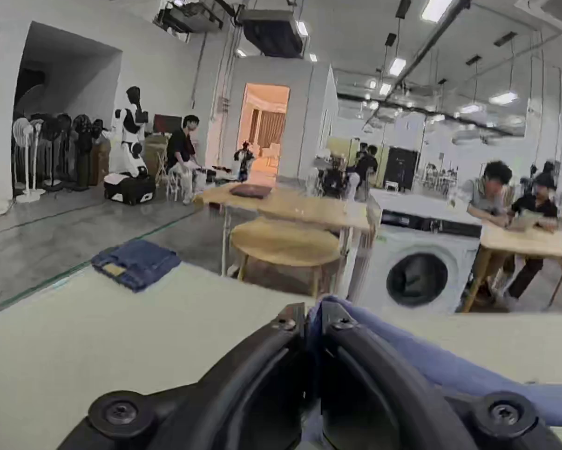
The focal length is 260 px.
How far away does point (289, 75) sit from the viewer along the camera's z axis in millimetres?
5509

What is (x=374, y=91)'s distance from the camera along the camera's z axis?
735.1cm

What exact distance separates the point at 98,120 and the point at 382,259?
4.255m

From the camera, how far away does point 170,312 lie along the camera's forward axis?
28.17 inches

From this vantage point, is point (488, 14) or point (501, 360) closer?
point (501, 360)

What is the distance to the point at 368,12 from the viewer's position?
5.388 m

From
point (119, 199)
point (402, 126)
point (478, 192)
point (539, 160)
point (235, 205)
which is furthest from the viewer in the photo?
point (402, 126)

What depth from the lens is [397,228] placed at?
3.967ft

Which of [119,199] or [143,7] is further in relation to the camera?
[143,7]

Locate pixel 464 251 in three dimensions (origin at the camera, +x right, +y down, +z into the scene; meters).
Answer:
(0.942, 0.169, 1.161)

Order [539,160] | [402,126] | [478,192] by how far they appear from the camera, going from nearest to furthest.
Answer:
[478,192], [539,160], [402,126]

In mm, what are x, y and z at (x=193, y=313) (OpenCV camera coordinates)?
(-258, 264, 739)

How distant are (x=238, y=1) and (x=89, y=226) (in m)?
4.089

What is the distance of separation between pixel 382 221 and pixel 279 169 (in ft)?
16.818

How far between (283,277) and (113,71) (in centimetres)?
450.0

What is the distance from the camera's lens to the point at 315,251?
1.669 m

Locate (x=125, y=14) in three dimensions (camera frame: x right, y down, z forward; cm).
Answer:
(-283.5, -345.4, 308.6)

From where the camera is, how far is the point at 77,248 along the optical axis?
2043 millimetres

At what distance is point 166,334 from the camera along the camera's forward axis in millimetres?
629

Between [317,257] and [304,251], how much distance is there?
10.8 cm

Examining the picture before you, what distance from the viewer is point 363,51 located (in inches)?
274.35

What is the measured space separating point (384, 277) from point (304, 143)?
199.01 inches

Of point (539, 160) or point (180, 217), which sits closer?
point (180, 217)
